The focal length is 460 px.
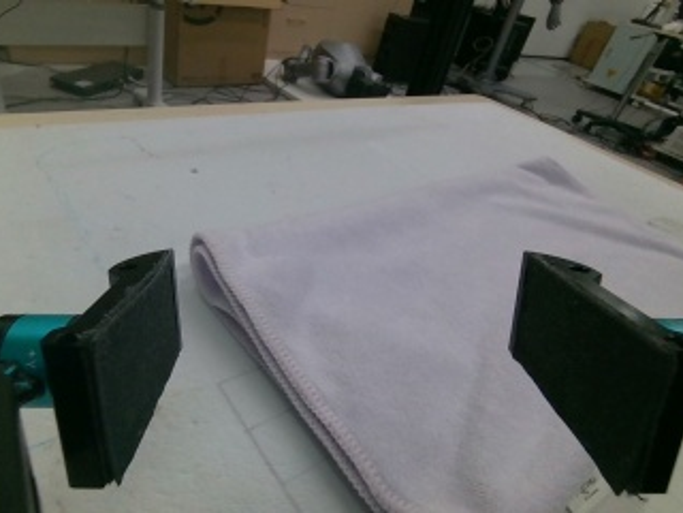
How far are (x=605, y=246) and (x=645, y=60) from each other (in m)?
4.423

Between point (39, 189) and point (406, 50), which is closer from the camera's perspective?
point (39, 189)

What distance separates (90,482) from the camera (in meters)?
0.065

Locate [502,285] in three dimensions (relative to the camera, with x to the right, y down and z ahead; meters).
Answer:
(0.098, 0.018, 0.295)

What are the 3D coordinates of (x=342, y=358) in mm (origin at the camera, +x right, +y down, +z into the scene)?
(0, 46, 213)

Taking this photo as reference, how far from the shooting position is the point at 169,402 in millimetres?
172

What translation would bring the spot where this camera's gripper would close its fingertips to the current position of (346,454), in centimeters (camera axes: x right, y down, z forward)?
(0.2, 6.5, 5.8)

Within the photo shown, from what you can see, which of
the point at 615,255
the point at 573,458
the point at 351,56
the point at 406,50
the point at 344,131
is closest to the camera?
the point at 573,458

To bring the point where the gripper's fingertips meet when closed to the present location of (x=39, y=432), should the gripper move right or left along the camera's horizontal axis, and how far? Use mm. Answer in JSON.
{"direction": "left", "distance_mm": 103}

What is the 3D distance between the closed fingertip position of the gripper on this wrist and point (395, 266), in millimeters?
176

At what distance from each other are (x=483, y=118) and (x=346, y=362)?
498mm

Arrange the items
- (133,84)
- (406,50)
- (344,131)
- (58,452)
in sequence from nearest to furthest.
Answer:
1. (58,452)
2. (344,131)
3. (133,84)
4. (406,50)

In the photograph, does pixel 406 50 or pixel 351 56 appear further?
pixel 406 50

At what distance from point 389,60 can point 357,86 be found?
1.688 feet

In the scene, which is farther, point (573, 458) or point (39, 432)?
point (573, 458)

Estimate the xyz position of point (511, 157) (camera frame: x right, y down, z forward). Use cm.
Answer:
(18.0, -10.7, 51.3)

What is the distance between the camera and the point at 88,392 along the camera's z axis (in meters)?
0.062

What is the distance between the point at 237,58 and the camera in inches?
94.59

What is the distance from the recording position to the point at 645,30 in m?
3.990

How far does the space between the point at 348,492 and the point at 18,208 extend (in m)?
0.226

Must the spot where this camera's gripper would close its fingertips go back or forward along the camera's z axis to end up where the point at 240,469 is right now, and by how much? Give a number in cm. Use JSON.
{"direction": "forward", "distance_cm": 4.5}

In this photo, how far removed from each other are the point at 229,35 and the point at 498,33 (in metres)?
2.217

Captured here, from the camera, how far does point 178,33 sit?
85.72 inches

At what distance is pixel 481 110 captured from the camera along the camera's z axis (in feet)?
2.129

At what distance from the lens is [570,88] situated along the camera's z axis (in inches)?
167.20

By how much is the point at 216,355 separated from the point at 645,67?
15.394 feet

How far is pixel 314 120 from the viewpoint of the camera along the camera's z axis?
0.462 m
